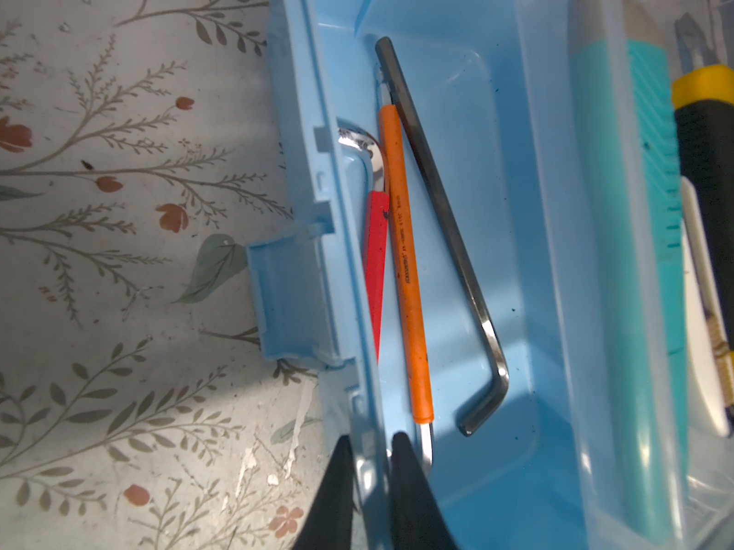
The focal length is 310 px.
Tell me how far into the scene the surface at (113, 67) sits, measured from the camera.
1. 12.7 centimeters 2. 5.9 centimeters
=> 1
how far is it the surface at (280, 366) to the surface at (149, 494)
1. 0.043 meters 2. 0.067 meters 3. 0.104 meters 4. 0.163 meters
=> 2
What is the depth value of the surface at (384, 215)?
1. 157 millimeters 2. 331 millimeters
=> 1
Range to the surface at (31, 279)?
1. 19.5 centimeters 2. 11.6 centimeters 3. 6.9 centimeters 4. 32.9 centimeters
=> 2
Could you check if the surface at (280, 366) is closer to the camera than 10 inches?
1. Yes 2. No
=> 1
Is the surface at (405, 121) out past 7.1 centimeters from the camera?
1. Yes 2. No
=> 1
